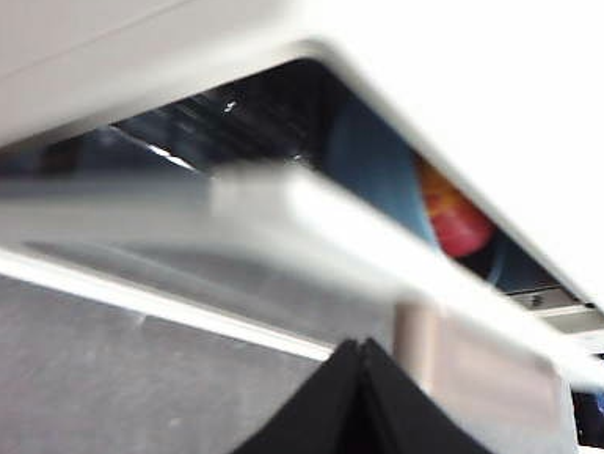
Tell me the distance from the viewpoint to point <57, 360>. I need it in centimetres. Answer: Approx. 31.3 centimetres
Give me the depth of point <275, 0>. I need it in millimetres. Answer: Approx. 134 millimetres
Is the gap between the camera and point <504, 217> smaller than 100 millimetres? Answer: No
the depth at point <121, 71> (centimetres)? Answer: Approx. 15.3 centimetres
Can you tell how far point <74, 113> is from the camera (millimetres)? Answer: Approx. 161 millimetres
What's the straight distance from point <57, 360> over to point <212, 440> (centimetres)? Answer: Approx. 10.7 centimetres
